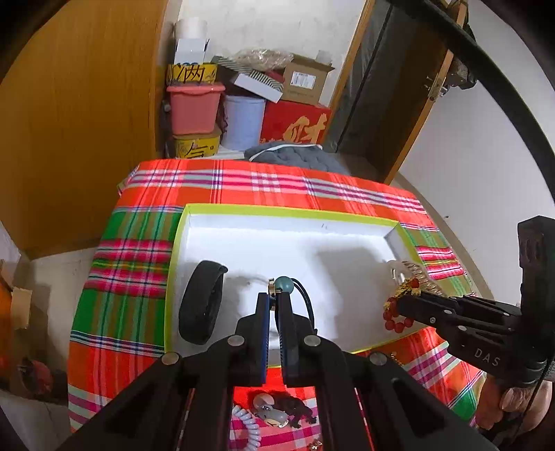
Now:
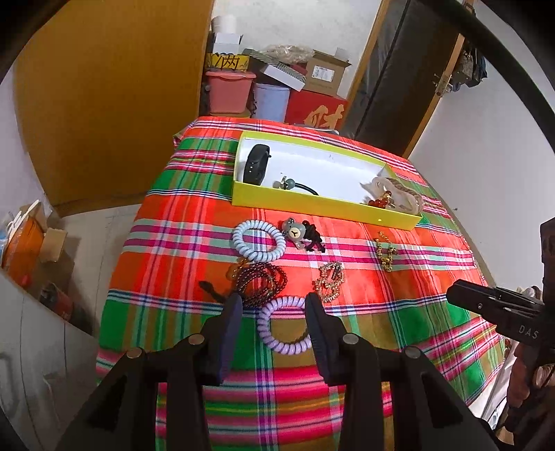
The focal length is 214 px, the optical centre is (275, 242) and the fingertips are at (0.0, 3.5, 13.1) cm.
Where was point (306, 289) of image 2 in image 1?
out of view
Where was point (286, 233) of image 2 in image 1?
[260, 419]
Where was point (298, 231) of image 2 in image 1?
[277, 423]
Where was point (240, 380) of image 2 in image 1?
out of view
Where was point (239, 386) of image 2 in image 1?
out of view
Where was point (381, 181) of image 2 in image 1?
[397, 268]
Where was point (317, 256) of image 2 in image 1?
[305, 430]
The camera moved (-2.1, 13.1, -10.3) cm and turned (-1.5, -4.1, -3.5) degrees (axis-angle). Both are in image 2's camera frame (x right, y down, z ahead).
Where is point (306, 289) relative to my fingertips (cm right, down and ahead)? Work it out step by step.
Match in image 1: out of view, so can't triangulate
Estimated depth: about 19.4 cm
Right of the camera: about 2.9 cm
Down from the camera: about 4.4 cm
Offset = (right, down, depth) - fingertips = (2.9, 4.4, 19.4) - (0.0, 3.5, 13.1) = (2.9, 0.9, 6.3) cm
Is that point where the fingertips would close? no
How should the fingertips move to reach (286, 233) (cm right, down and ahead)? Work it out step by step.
Match in image 1: (260, 419)
Lens distortion: too large to triangulate
Estimated depth: about 22.0 cm
Right of the camera = (x - centre x) * depth / focal length = (286 - 275) * 22.0 / 214 = 1.1 cm
Down from the camera = (y - centre y) * depth / focal length = (233 - 242) * 22.0 / 214 = -0.9 cm
Offset = (right, down, depth) - fingertips = (1.1, -0.9, 22.0) - (0.0, 3.5, 13.1) = (1.1, -4.4, 8.9) cm
Is that point where the fingertips would close? no
